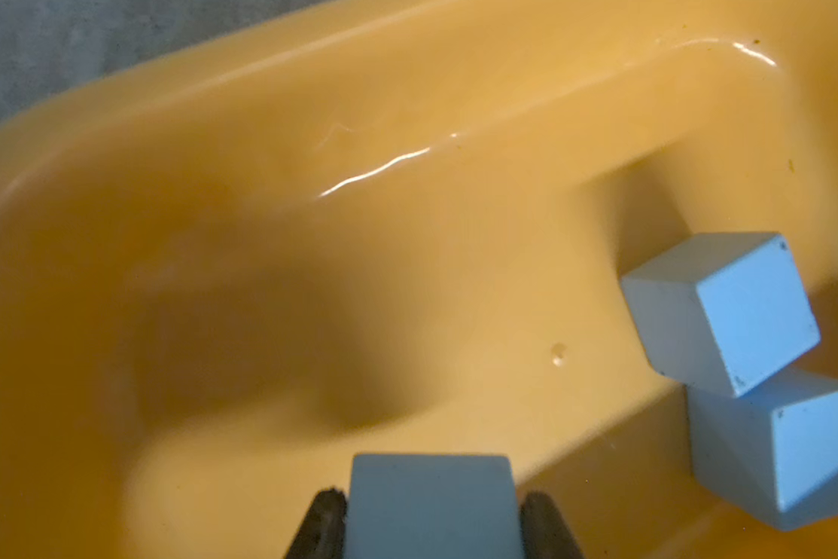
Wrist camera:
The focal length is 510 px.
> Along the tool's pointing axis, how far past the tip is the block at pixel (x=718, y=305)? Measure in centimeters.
About 4.2 centimeters.
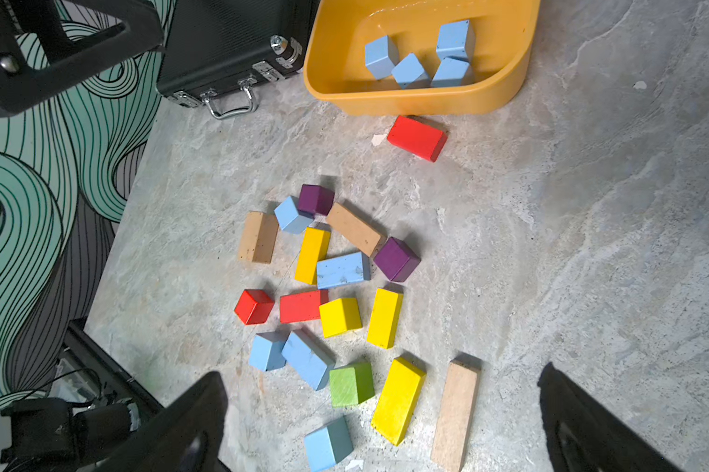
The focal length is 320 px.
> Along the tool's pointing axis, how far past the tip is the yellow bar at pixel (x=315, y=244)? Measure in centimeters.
About 24.9 centimeters.
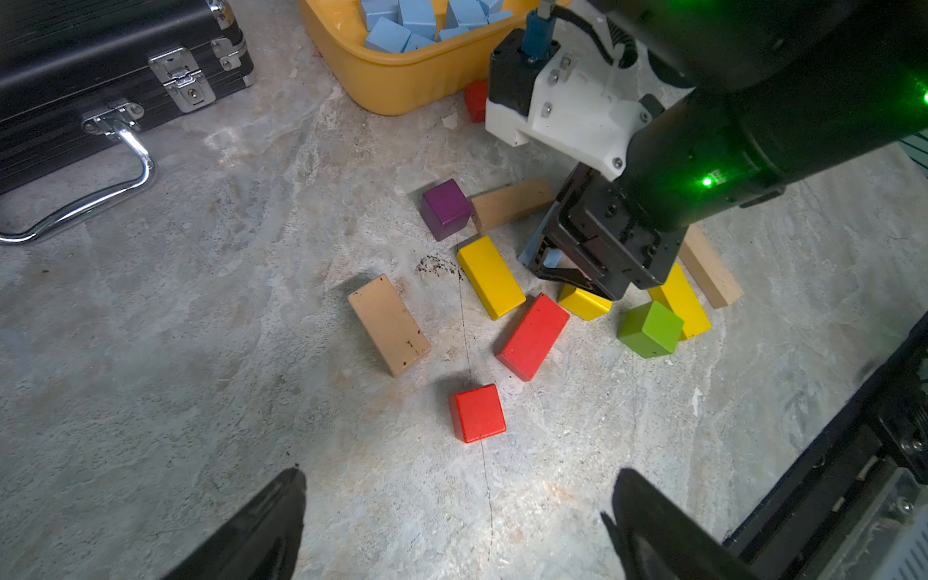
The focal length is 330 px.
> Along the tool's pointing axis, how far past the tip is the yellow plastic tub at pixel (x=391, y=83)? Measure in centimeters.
About 23.9 centimeters.
